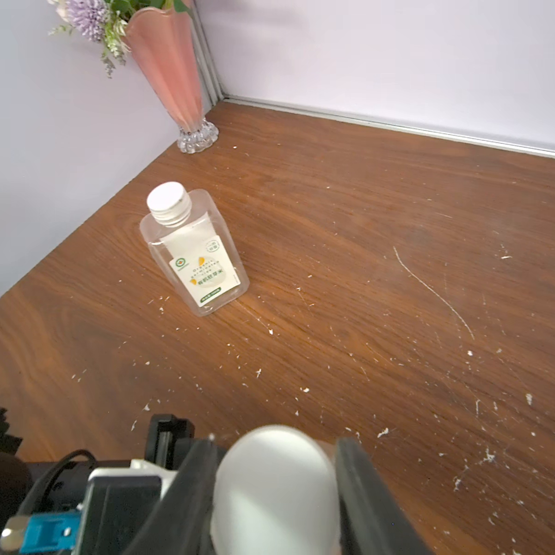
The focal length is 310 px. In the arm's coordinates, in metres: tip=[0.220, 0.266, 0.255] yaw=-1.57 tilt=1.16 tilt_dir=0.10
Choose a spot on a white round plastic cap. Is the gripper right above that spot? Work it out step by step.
White round plastic cap: pixel (276, 502)
Going straight down, the gripper lands at: (264, 456)
Offset right in the image ~ 0.006 m
Offset up in the image ~ -0.012 m
Image right, in the arm's axes = (cos(yaw), sin(yaw)) = (cos(-1.57), sin(-1.57)) = (0.001, -1.000)
Image up, in the arm's axes = (-sin(yaw), cos(yaw)) = (1.000, 0.001)
Move = offset right * image right + offset up * image up = 0.006 * (0.001, -1.000) + (-0.012) * (1.000, 0.001) = (-0.012, -0.006) m
Target = tip + move = (0.220, 0.266) + (-0.012, -0.006) = (0.208, 0.260) m
Length of the move = sqrt((-0.012)**2 + (-0.006)**2) = 0.013 m
Lined up (within 0.02 m)? 0.013 < 0.02, so yes
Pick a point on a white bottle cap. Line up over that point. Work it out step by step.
White bottle cap: pixel (169, 201)
Going straight down, the gripper lands at: (264, 456)
Offset right in the image ~ -0.112 m
Offset up in the image ~ 0.227 m
Image right, in the arm's axes = (cos(yaw), sin(yaw)) = (cos(-1.57), sin(-1.57)) = (0.001, -1.000)
Image up, in the arm's axes = (-sin(yaw), cos(yaw)) = (1.000, 0.001)
Move = offset right * image right + offset up * image up = -0.112 * (0.001, -1.000) + 0.227 * (1.000, 0.001) = (0.227, 0.112) m
Target = tip + move = (0.220, 0.266) + (0.227, 0.112) = (0.447, 0.378) m
Length of the move = sqrt(0.227**2 + 0.112**2) = 0.253 m
Already lined up (within 0.02 m)? 0.253 >= 0.02, so no
